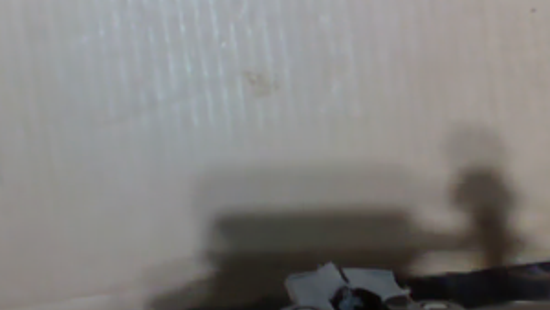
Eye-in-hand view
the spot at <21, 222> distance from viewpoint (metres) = 0.396
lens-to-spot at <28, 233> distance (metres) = 0.397
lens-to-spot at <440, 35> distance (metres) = 0.410
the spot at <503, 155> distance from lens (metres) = 0.420
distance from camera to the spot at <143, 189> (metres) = 0.400
